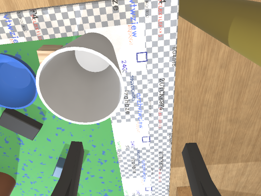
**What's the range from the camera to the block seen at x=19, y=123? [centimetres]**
32.5 cm

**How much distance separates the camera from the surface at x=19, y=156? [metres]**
0.395 m

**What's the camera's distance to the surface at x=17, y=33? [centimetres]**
26.4 cm

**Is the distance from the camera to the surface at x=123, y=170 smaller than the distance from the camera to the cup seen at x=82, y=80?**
no

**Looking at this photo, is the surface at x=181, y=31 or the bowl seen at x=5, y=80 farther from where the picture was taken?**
the surface at x=181, y=31

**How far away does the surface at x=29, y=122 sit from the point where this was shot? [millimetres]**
330 mm

